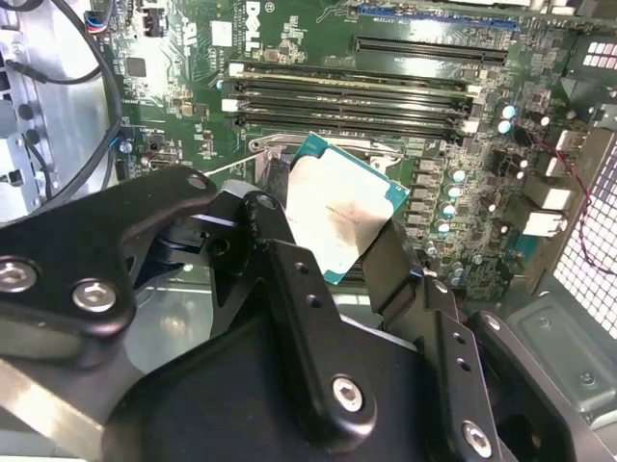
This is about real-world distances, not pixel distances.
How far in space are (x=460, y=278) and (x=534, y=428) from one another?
0.768 ft

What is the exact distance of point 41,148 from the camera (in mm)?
273

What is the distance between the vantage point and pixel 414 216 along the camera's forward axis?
27.9 cm

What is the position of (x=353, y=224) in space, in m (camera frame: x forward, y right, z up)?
(0.149, 0.018, 0.002)

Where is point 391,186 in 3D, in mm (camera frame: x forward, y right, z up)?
(144, 32, 16)

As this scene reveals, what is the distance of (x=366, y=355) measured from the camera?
8.3cm

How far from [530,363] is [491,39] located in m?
0.202

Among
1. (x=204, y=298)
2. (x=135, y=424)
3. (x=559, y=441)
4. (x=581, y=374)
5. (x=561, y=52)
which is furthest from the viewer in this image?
(x=204, y=298)

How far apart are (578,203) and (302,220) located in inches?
7.92

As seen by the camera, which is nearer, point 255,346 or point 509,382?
point 255,346

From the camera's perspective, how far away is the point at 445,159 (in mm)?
264

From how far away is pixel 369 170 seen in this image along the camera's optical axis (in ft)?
0.463

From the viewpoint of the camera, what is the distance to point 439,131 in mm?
252

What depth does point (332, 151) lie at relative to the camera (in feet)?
0.450

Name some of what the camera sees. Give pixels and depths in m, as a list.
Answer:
- cpu (342,214): 0.147 m

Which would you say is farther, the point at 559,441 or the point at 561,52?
the point at 561,52

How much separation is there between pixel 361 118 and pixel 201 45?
109 millimetres

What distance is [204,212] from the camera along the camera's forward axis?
0.102m
